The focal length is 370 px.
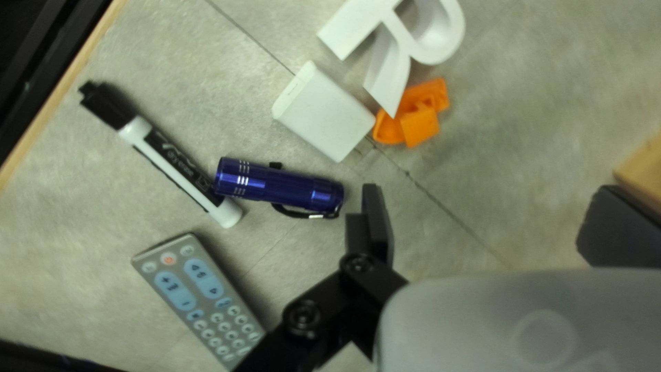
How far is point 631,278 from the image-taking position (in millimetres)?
80

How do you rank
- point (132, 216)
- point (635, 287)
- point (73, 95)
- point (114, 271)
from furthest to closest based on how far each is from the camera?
point (114, 271) → point (132, 216) → point (73, 95) → point (635, 287)

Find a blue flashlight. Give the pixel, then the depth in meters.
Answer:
[279,186], 0.243 meters

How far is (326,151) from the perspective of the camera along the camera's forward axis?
236 mm

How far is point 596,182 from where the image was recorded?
1.136ft

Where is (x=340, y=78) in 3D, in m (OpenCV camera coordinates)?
(0.006, -0.070, 0.238)

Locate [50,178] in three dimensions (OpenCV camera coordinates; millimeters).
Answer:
(-175, -5, 229)

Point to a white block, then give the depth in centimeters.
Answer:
(323,112), 22.1 centimeters

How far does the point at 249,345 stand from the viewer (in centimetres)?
31.6

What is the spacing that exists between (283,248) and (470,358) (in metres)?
0.246

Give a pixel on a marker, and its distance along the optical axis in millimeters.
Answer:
(168, 162), 223 millimeters

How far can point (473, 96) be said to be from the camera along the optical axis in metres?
0.268

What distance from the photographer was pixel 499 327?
69 mm

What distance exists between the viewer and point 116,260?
0.272 metres

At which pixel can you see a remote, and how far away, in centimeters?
[207, 296], 28.0 centimeters

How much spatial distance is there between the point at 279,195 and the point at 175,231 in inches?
3.47

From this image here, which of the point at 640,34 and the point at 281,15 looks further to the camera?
the point at 640,34

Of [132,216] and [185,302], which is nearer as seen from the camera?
[132,216]

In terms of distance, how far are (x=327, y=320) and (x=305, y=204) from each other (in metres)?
0.160

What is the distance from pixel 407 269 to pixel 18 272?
0.307 m

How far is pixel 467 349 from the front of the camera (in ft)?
0.218
